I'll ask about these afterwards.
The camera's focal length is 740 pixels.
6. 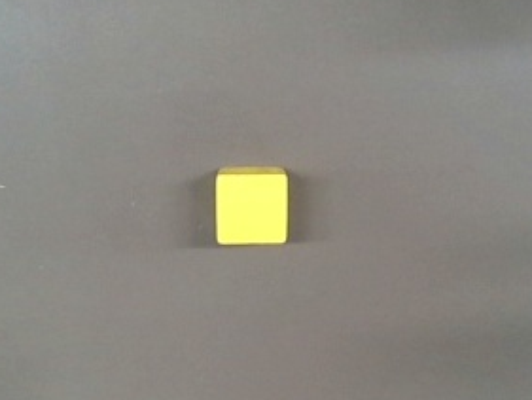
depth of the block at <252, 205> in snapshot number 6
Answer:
The block at <252, 205> in snapshot number 6 sits about 0.516 metres away.
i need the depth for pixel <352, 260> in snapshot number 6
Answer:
The depth is 0.572 metres.
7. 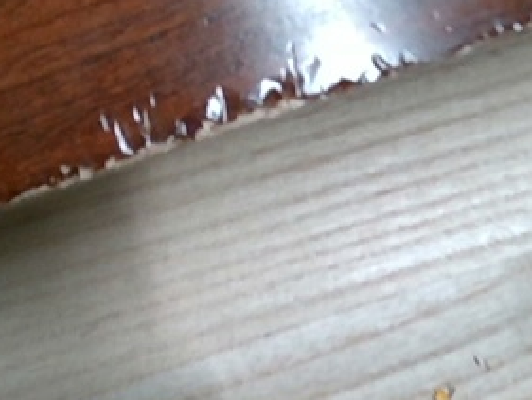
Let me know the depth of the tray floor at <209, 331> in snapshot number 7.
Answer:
0.226 metres.
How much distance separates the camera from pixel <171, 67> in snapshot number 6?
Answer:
Roughly 0.544 metres from the viewpoint.
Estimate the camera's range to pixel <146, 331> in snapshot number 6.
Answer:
Depth: 0.578 metres.
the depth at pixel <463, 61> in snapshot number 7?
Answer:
Estimated at 0.232 metres.
